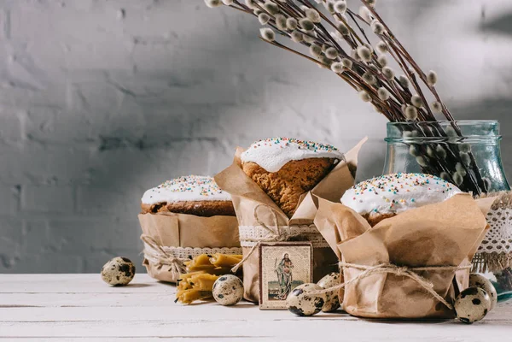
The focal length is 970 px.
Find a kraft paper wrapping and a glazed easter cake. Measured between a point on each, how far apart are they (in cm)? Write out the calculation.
Kraft paper wrapping: at (405, 249), depth ≈ 87.4 cm
Glazed easter cake: at (396, 195), depth ≈ 89.5 cm
Difference across the image ≈ 4.8 cm
Depth difference = 89.5 − 87.4 = 2.1 cm
Straight-line distance = √(difference across the image² + depth difference²) = √(4.8² + 2.1²) = 5.2 cm
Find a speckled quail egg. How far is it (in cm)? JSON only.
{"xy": [332, 295], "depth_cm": 93.7}
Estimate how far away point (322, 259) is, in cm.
98.2
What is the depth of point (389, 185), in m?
0.913
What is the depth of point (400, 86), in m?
1.004
